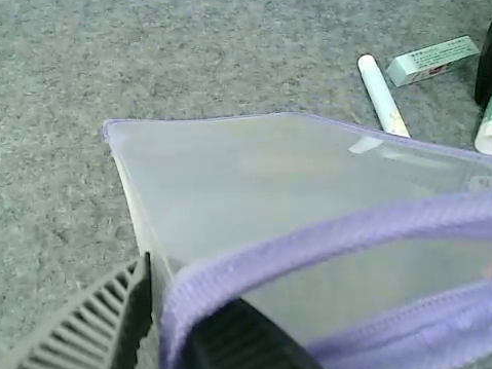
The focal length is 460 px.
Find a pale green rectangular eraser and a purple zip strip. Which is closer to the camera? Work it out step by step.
Pale green rectangular eraser: at (424, 63), depth ~ 31.3 cm
Purple zip strip: at (203, 288), depth ~ 10.3 cm
Comparison: 10.3 < 31.3
Closer: purple zip strip
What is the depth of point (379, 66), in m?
0.331
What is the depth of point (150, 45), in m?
0.338
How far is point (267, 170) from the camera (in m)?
0.256
